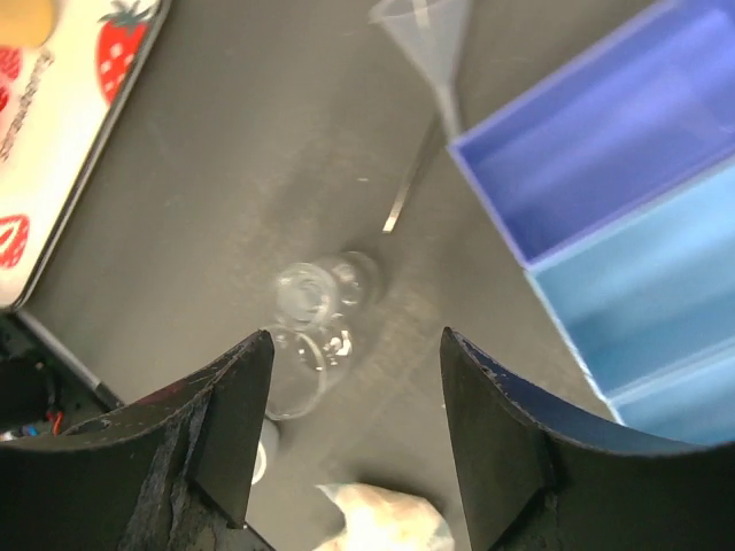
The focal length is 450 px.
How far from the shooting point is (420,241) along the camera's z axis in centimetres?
30.9

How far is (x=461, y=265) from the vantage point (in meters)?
0.303

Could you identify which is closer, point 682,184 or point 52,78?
point 682,184

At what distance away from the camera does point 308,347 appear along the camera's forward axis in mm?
342

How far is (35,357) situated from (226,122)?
0.286 m

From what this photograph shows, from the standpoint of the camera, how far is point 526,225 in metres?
0.287

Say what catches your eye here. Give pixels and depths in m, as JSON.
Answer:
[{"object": "pale yellowish packet", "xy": [385, 522], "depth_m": 0.302}]

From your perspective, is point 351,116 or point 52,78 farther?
point 52,78

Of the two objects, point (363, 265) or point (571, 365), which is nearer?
point (571, 365)

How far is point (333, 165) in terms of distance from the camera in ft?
1.057

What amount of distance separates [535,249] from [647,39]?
0.429ft

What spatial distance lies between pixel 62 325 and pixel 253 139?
0.258m

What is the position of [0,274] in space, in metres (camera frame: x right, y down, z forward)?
(-0.347, -0.004, 0.421)

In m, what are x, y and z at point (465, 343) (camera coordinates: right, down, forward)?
(0.029, 0.019, 0.131)

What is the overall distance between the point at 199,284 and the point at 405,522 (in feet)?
0.780

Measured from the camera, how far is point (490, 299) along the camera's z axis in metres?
0.299

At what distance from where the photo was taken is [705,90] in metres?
0.250

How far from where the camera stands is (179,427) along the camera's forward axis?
75mm
